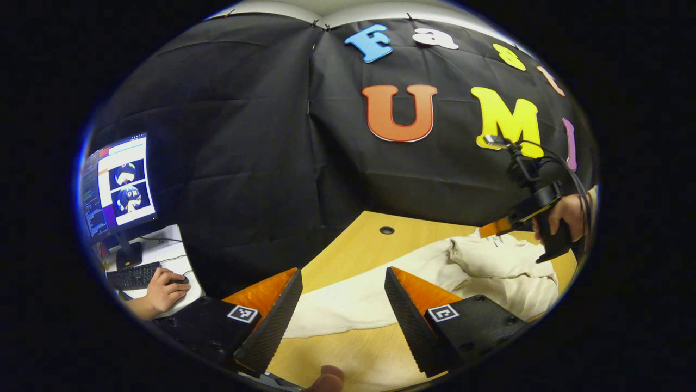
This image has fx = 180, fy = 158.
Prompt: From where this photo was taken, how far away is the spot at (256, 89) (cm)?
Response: Roughly 52.6 cm from the viewpoint.

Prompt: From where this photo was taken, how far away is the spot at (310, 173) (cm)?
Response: Roughly 83.4 cm from the viewpoint.

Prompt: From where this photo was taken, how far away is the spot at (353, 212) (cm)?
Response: Roughly 85.1 cm from the viewpoint.

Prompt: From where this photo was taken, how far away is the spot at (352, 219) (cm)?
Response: Roughly 87.0 cm from the viewpoint.

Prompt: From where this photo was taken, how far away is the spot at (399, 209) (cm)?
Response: Roughly 72.6 cm from the viewpoint.

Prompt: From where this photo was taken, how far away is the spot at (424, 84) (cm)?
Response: Roughly 51.4 cm from the viewpoint.

